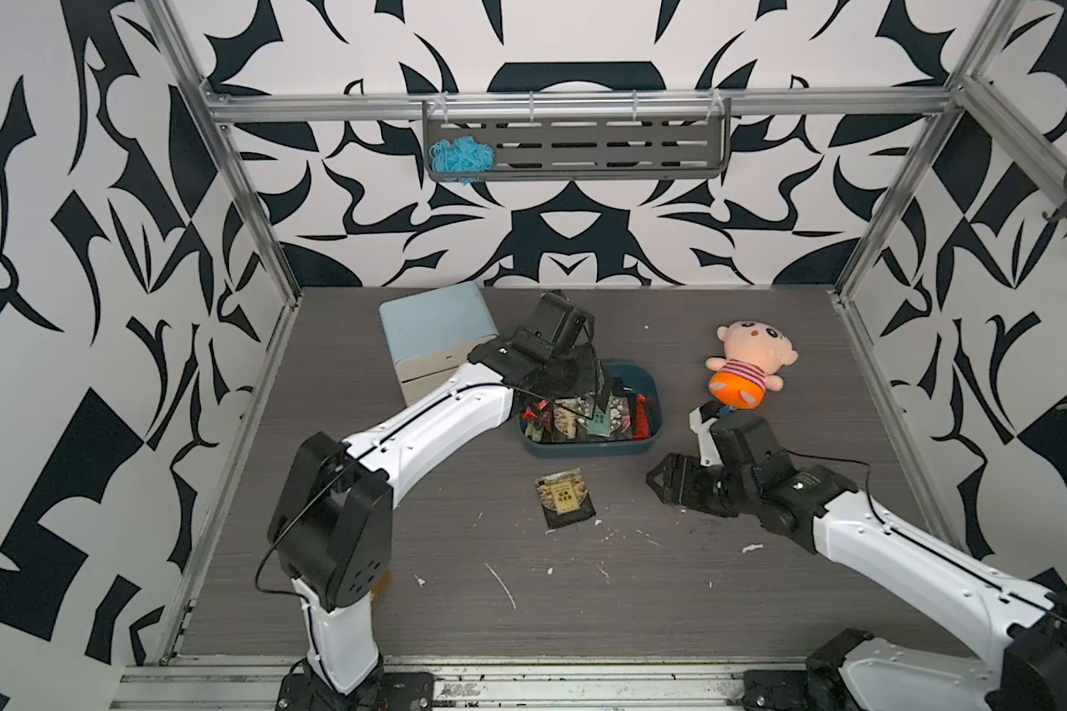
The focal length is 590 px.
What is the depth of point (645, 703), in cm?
76.4
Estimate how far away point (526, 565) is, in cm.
86.7
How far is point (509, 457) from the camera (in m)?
0.981
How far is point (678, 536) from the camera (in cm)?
90.4
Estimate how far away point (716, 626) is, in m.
0.821
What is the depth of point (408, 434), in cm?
52.5
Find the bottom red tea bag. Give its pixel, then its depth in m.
(641, 432), 0.996 m
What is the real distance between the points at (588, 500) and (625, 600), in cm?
15.8
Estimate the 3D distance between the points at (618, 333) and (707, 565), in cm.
50.7
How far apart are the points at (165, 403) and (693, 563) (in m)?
0.827
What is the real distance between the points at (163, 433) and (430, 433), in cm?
57.3
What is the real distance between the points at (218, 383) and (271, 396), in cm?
9.1
